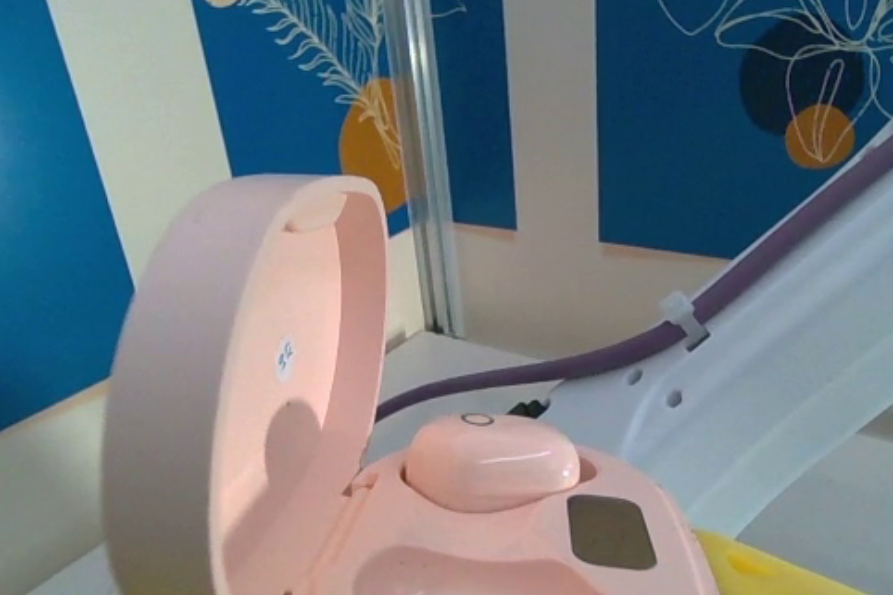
Input: If a card slides sideways across the lens and the lid is still visible after the seated pink earbud at 473,462 is hidden, which side did the card come from, right or left?
A: left
B: right
Output: B
Input: With the camera turned upside down around its lens axis, which side of the seated pink earbud at 473,462 would the lid be on, left or right?
A: left
B: right
Output: B
